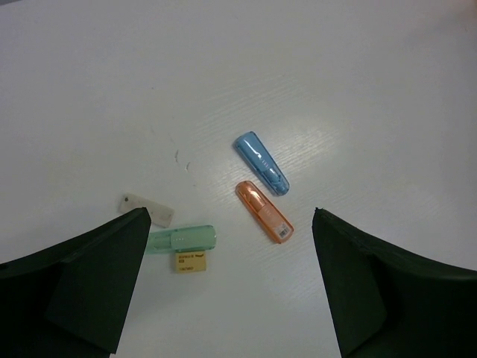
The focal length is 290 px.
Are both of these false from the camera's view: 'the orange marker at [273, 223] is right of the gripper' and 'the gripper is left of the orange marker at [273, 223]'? no
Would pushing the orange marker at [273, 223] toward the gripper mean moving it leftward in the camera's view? yes
